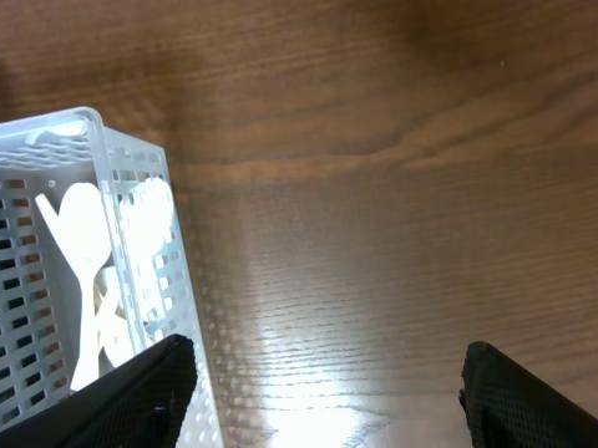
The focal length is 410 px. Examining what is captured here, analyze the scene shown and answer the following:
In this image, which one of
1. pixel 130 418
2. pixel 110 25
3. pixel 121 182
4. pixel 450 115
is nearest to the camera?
pixel 130 418

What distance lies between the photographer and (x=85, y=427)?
61mm

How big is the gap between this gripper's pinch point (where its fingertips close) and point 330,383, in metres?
0.21

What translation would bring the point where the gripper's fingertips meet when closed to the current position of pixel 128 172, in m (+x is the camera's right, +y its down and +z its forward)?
(-0.103, -0.064, 0.141)

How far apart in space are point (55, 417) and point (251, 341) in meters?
0.24

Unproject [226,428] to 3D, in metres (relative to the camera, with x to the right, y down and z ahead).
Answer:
(-0.054, 0.154, 0.308)

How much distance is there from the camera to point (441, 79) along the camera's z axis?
26.2 centimetres

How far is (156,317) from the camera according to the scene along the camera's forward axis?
240 mm

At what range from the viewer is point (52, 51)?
0.980 feet

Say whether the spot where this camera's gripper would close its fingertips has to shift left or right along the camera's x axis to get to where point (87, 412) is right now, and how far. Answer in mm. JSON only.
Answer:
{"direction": "left", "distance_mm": 39}

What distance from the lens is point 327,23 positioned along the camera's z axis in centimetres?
26.9

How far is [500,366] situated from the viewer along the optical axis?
0.08 m

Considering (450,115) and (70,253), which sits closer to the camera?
(450,115)

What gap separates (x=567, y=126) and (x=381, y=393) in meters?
0.22

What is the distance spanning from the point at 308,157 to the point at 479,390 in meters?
0.21

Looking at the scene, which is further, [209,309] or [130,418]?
[209,309]

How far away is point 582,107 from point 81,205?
0.34 metres

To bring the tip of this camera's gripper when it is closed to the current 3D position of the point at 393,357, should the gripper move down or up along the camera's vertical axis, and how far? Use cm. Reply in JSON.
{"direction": "down", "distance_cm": 6.1}

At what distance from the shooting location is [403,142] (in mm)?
269

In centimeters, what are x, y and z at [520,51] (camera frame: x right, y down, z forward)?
(14.5, -11.3, 25.3)

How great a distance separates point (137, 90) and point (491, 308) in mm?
291

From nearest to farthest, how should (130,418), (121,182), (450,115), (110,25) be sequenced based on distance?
1. (130,418)
2. (121,182)
3. (450,115)
4. (110,25)

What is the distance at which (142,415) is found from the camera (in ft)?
0.24

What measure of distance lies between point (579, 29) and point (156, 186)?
293mm

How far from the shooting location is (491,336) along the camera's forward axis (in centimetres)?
27.3

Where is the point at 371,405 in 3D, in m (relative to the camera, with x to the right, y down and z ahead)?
(0.053, 0.131, 0.290)
